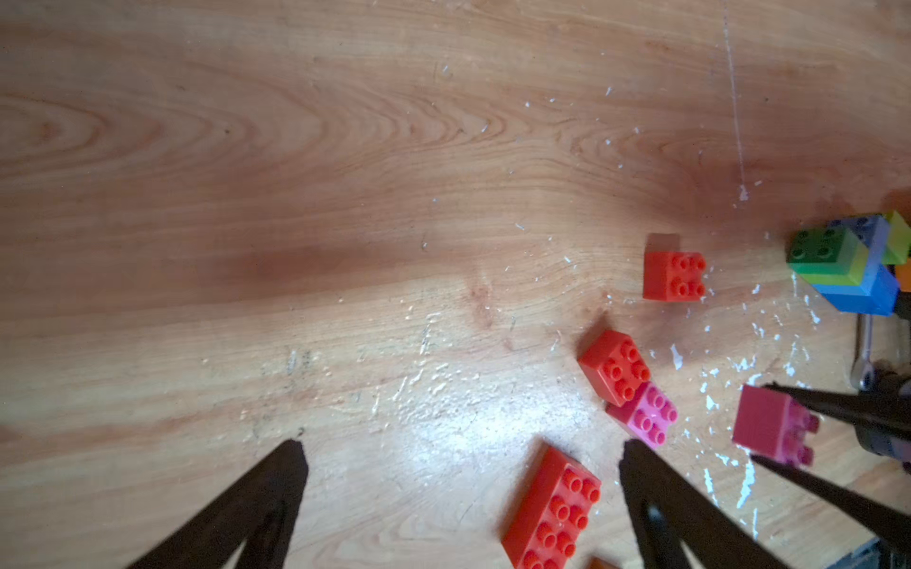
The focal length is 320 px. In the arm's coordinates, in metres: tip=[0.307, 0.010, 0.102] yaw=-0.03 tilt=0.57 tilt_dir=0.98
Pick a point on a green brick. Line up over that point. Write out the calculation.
Green brick: pixel (823, 250)
Where the gripper would land: (410, 375)
Error right in the image ~ 0.332 m
Error up in the image ~ 0.069 m
Image right, in the arm's axes = (cos(yaw), sin(yaw)) = (cos(-0.03), sin(-0.03)) = (1.000, -0.030)
Image up, in the arm's axes = (-sin(yaw), cos(yaw)) = (0.030, 1.000)
Move = error right * image right + error up * image up = 0.332 * (1.000, -0.030) + 0.069 * (0.030, 1.000) = (0.334, 0.059) m
Target = tip + move = (0.307, 0.010) + (0.334, 0.059) = (0.641, 0.069) m
Length of the move = sqrt(0.334**2 + 0.059**2) = 0.339 m
Lined up already (within 0.02 m)? 0.339 >= 0.02, so no
